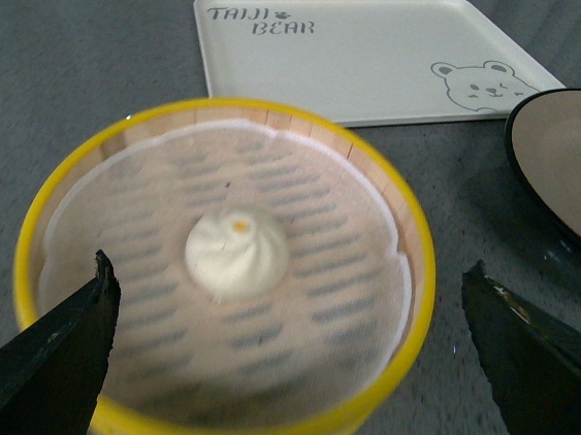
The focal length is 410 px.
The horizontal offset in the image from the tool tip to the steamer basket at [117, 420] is 2.3 inches left.
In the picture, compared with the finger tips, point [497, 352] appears lower.
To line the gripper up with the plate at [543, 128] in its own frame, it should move 9.5 inches right and 2.1 inches down.
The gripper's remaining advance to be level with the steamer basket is 0.6 inches.
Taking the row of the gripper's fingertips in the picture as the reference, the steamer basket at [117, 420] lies below it.
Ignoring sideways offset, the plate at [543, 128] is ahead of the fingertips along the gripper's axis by 10.0 inches.
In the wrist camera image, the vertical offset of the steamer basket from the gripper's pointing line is 3.2 inches down.
